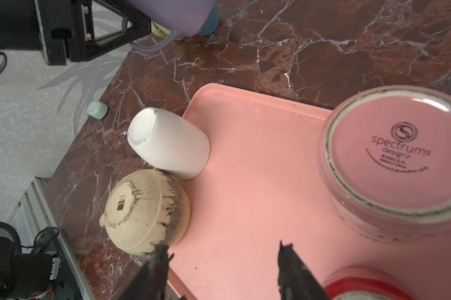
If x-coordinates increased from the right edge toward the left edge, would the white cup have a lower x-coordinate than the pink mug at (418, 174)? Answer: no
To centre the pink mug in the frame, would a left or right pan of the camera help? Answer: right
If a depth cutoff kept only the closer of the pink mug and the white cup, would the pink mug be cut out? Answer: no
